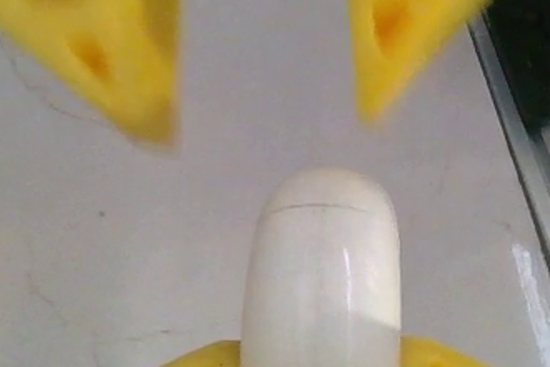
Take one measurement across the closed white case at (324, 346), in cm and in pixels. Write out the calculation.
Actual size: about 1.9 cm
Endpoints: (240, 346), (400, 346)
Size in pixels = 400 - 240 = 160 px
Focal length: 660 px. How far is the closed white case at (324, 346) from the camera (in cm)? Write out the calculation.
Depth = focal length * actual size / size in pixels = 660 * 1.9 / 160 = 7.8 cm
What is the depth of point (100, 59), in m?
0.094
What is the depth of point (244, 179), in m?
0.370
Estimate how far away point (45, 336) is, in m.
0.324
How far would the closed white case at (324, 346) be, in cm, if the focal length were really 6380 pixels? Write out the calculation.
Depth = focal length * actual size / size in pixels = 6380 * 1.9 / 160 = 75.8 cm
